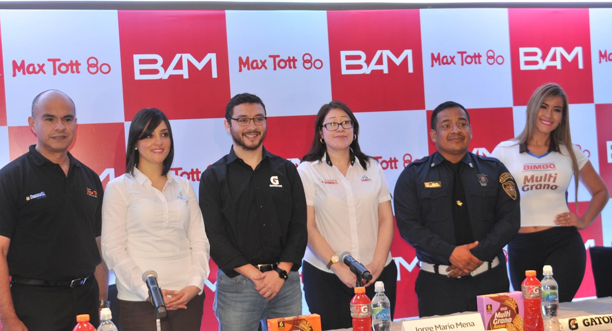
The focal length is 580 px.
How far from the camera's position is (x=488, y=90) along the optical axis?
4230 millimetres

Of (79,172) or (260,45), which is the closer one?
(79,172)

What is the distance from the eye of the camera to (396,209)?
10.8 ft

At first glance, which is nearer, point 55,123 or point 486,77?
point 55,123

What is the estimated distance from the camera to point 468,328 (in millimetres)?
2035

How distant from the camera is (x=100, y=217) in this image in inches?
115

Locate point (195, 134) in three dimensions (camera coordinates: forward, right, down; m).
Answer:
(3.77, -0.72, -0.20)

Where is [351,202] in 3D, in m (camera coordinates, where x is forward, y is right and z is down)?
(3.23, 0.25, 0.20)

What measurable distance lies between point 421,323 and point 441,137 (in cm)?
153

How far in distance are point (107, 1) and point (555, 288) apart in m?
3.03

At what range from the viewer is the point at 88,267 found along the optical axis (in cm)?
274

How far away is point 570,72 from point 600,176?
2.63ft

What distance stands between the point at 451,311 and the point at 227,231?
1.26 meters

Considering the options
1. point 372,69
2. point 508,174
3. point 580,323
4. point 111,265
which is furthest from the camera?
point 372,69

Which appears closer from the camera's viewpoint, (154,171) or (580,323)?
(580,323)

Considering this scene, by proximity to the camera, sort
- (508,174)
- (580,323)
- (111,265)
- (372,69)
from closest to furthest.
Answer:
(580,323)
(111,265)
(508,174)
(372,69)

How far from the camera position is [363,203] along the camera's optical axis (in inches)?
128

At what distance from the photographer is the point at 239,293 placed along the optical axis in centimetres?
292

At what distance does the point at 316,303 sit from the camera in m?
3.14

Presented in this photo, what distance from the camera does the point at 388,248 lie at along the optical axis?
3.20 metres

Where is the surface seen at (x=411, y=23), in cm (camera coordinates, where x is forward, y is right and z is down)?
(412, 75, -101)

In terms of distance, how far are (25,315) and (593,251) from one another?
2892 millimetres

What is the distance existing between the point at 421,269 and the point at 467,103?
146 centimetres
